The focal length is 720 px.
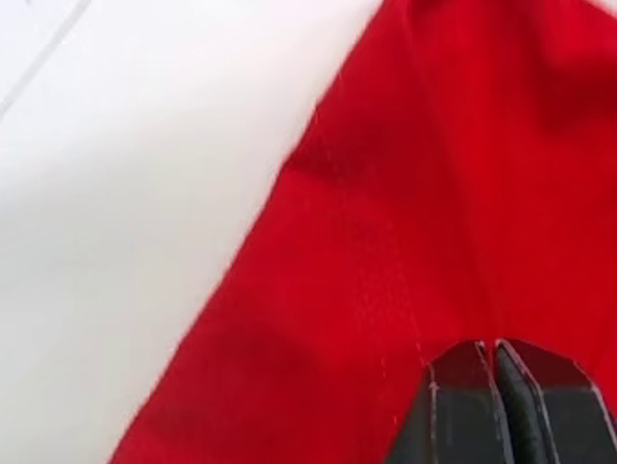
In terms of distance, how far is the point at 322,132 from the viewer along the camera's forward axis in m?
0.122

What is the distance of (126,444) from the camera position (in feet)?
0.333

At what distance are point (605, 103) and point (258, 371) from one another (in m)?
0.074

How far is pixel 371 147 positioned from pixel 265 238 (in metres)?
0.023

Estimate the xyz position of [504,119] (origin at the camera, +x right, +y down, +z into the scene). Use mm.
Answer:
(33, -19, 121)

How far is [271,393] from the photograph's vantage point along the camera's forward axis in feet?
0.324

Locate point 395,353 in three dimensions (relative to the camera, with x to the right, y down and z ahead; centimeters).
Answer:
(1.2, 1.7, 10.1)

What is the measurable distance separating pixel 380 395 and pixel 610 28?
79 millimetres

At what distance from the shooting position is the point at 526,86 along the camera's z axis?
124 mm

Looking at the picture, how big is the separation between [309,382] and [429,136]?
0.045m

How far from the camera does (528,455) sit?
6.2 centimetres

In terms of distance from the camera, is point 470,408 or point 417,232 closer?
point 470,408

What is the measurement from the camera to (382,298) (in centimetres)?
10.6

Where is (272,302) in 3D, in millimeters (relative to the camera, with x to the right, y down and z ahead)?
(-5, 10, 106)

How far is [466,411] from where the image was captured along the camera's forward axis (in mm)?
66

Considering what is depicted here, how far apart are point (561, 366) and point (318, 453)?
3.5 cm

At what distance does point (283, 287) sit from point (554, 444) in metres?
0.054

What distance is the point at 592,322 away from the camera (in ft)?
0.339

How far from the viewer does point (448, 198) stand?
4.41 inches

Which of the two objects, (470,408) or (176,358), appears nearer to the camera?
(470,408)

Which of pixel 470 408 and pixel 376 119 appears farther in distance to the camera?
pixel 376 119
